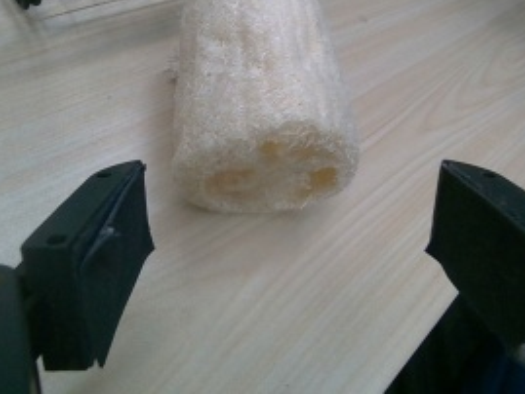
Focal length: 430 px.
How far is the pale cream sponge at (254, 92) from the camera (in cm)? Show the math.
Real span ≈ 5.8 cm
Endpoints: (176, 92), (346, 92)
Span in pixels = 346 − 176 = 170 px
Depth = focal length × real span / span in pixels = 430 × 5.8 / 170 = 14.7 cm
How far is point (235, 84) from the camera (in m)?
0.132
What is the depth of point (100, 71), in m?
0.181
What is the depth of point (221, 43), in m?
0.143
